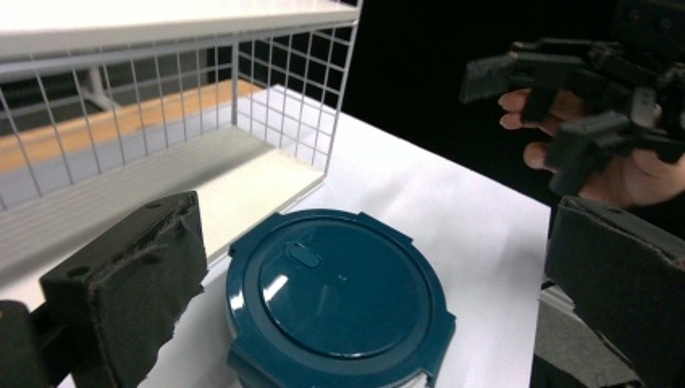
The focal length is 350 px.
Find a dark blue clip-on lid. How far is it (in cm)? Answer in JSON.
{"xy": [341, 320], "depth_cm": 20.7}
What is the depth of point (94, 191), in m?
0.326
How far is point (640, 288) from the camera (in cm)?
6.5
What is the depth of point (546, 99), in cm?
26.0
